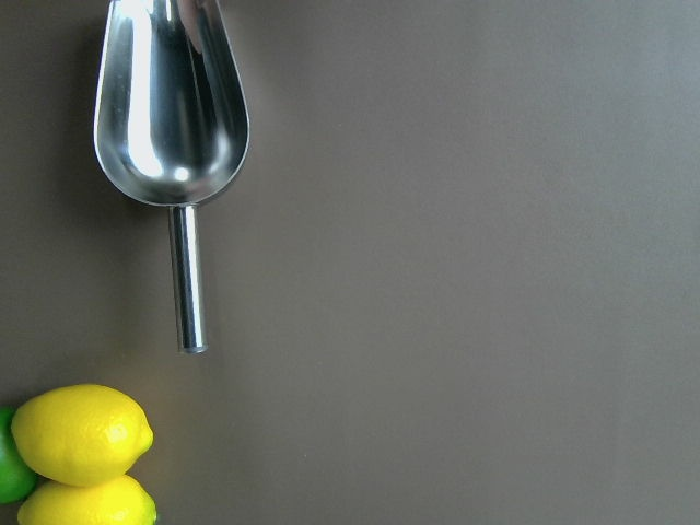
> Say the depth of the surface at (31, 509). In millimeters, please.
around 344 millimeters
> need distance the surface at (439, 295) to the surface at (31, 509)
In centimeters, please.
around 32.4 centimeters
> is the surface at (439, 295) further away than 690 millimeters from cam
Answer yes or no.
no
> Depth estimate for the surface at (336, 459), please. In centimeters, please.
around 40.3 centimeters
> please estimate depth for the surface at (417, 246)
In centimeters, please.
around 38.2 centimeters
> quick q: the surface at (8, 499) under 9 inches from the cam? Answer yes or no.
no
